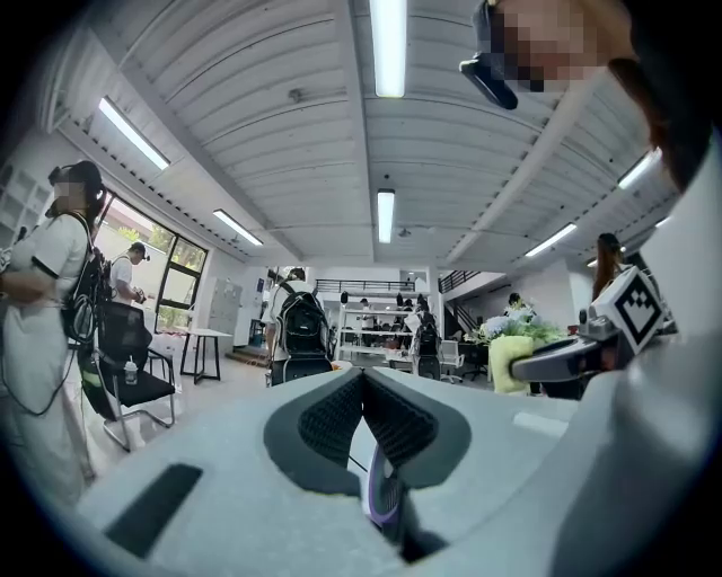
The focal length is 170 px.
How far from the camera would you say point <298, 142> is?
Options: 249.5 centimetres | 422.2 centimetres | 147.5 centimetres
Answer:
147.5 centimetres
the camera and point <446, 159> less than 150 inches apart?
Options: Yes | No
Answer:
Yes
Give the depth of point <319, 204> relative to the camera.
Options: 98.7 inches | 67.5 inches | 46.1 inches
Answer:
98.7 inches
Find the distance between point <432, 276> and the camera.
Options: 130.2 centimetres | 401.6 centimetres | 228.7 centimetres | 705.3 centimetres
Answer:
401.6 centimetres
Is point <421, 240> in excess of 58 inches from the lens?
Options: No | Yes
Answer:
Yes
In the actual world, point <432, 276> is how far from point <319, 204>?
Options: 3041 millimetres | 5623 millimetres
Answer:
3041 millimetres
